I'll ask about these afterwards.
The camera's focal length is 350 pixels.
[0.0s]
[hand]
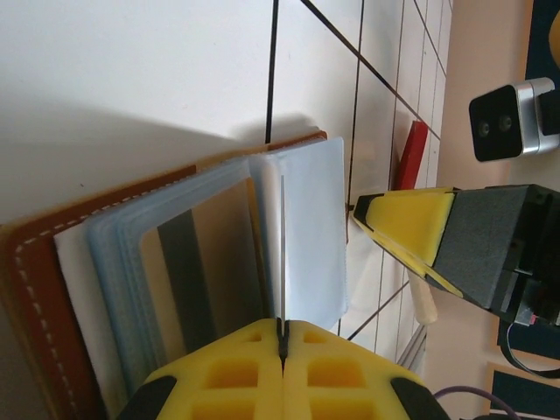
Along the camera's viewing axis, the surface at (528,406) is 55.0 centimeters out.
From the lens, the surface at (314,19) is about 17.0 centimeters away.
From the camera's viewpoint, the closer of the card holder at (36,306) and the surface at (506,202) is the card holder at (36,306).
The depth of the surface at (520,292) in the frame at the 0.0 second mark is 16.4 centimeters.
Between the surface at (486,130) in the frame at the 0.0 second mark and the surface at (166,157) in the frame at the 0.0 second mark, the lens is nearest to the surface at (166,157) in the frame at the 0.0 second mark.
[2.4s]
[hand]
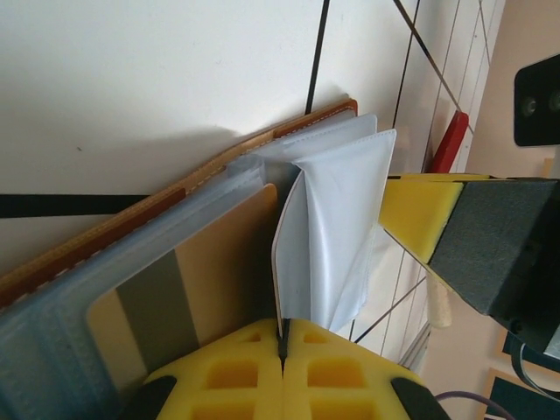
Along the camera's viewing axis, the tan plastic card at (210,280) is 8.1 centimeters out.
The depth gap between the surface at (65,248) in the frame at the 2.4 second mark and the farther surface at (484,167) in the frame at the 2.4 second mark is 48.9 centimeters.
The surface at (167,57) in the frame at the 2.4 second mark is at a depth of 7.3 centimeters.
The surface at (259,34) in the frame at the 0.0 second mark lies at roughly 13.5 centimeters from the camera.
